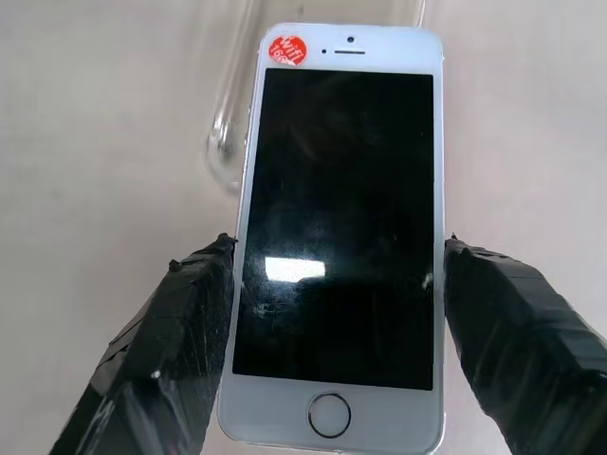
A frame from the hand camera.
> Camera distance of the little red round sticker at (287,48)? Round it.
About 11cm
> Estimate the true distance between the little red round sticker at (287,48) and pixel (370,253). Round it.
About 6cm
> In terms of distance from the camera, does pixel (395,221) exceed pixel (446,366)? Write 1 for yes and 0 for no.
0
